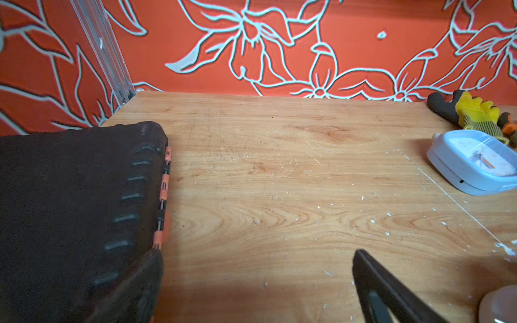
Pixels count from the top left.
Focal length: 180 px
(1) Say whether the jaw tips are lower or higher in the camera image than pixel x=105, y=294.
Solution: In the camera image, the jaw tips appear higher than pixel x=105, y=294.
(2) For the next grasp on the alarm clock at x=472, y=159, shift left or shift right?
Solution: Looks like right.
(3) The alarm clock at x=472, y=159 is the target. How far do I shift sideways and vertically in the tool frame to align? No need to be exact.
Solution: You'd move 29 cm right and 3 cm down.
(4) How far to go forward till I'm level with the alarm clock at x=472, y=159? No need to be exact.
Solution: About 16 cm.
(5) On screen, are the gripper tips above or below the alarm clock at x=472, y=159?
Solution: The gripper tips appear below the alarm clock at x=472, y=159 in the picture.
